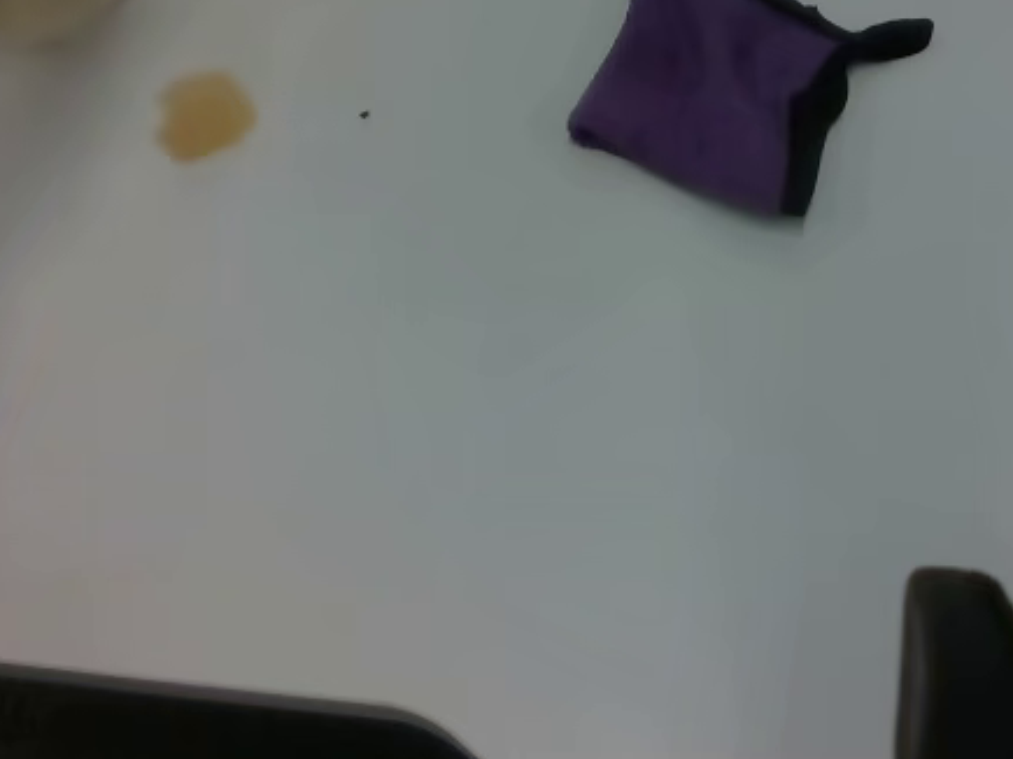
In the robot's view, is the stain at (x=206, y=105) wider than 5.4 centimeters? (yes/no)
no
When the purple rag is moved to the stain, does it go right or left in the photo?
left
